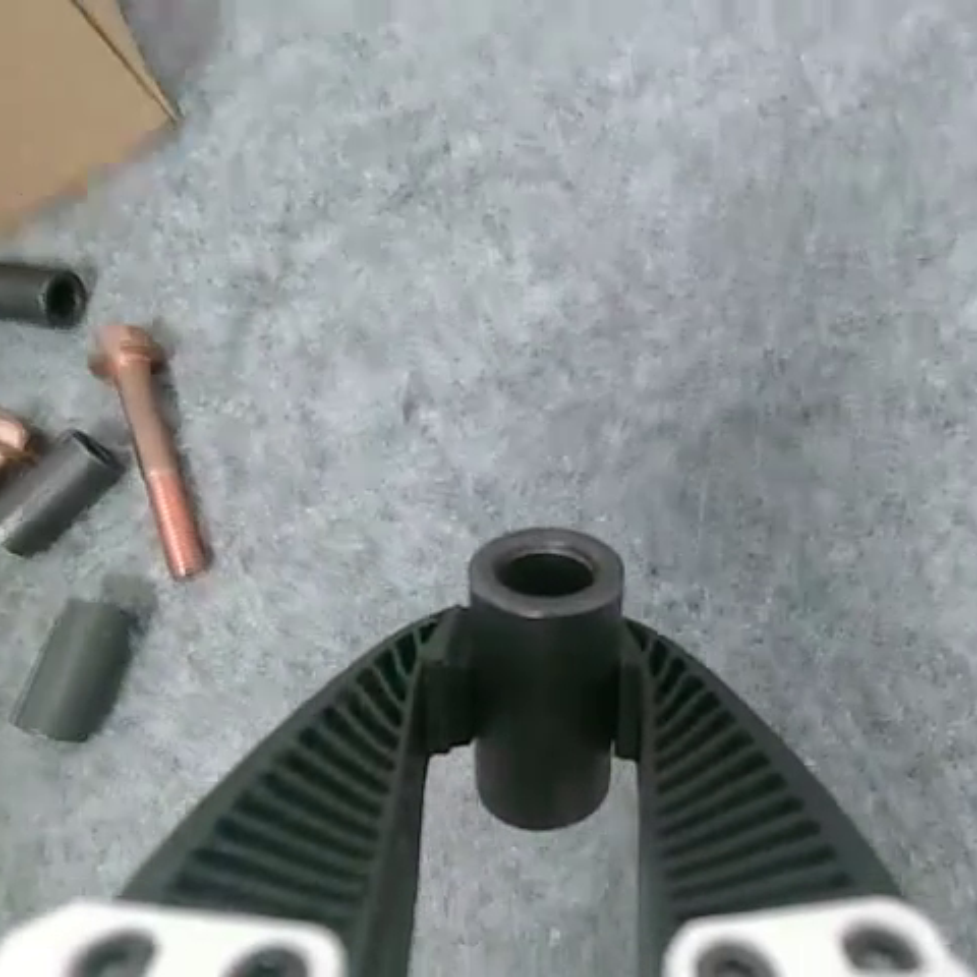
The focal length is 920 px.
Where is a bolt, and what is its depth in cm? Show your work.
Location: (155, 458)
Edges: (114, 326), (207, 567)
Apparent span = √((207 − 114)² + (567 − 326)²) = 258 px
True span ≈ 7.3 cm
Distance from the camera = focal length × true span ÷ apparent span = 920 × 7.3 ÷ 258 = 26.0 cm
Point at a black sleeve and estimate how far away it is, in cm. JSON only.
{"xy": [546, 682], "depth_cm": 11.5}
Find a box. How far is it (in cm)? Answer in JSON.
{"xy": [7, 104], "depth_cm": 24.6}
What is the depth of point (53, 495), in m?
0.247
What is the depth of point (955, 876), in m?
0.208
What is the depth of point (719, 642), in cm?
23.0
